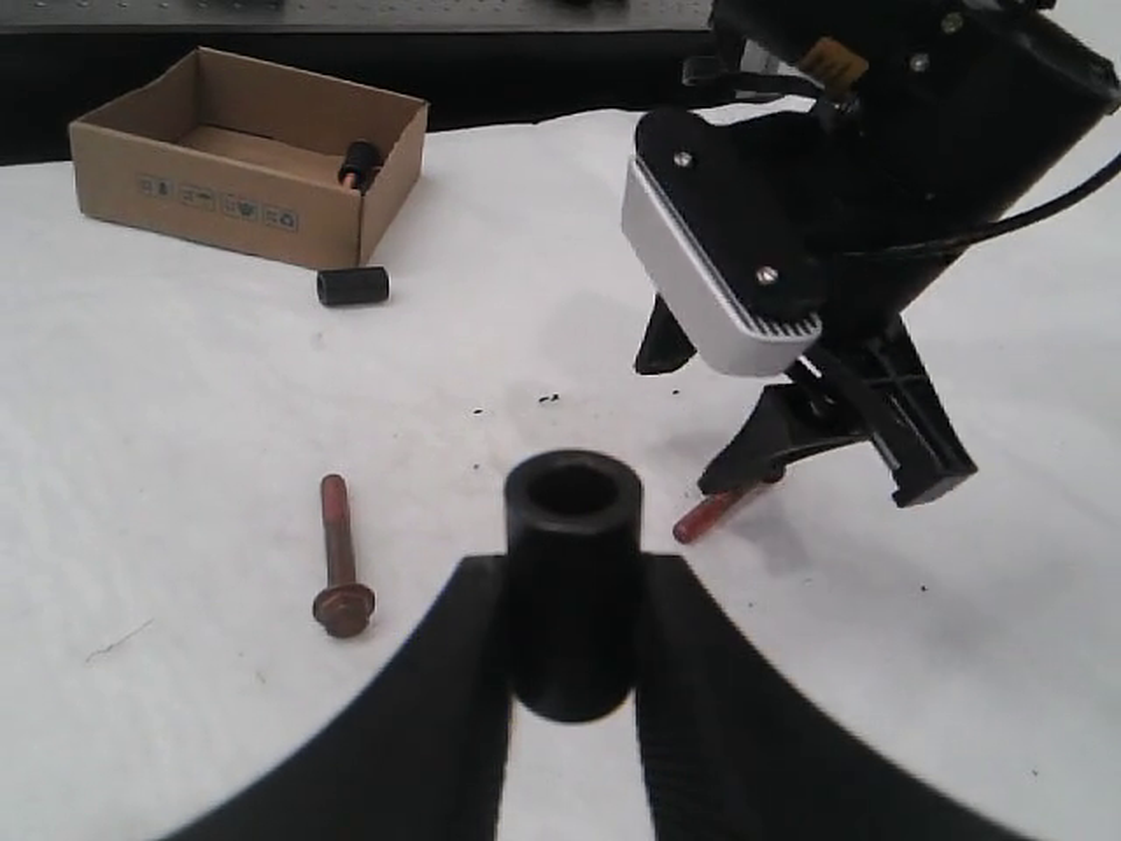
Can you tell how far the black sleeve is from the camera? No need to be exact.
4 in
With the gripper opened to 2 in, will the black sleeve fit between the fingers? Reply YES or NO.
YES
